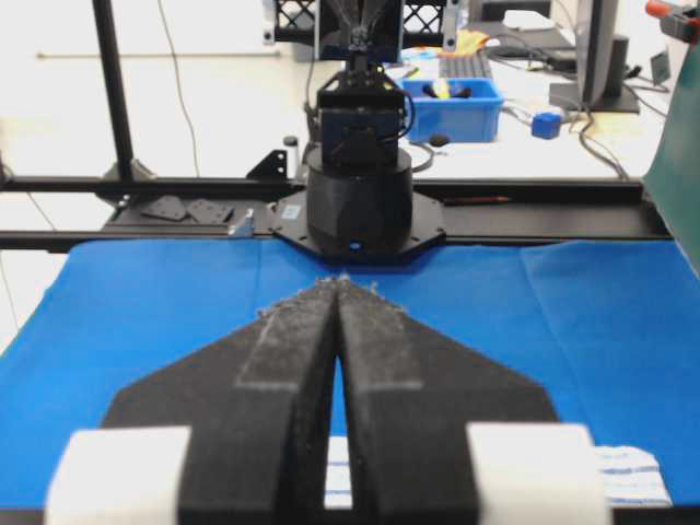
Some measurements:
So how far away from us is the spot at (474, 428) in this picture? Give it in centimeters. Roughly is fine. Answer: 8 cm
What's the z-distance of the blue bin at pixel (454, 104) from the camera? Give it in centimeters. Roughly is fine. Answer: 154 cm
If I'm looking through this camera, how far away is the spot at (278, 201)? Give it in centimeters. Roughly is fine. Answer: 97 cm
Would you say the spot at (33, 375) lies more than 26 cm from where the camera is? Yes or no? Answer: Yes
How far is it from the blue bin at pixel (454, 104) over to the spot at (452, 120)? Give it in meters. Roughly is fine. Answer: 0.04 m
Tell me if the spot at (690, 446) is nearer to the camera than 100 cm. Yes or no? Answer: Yes
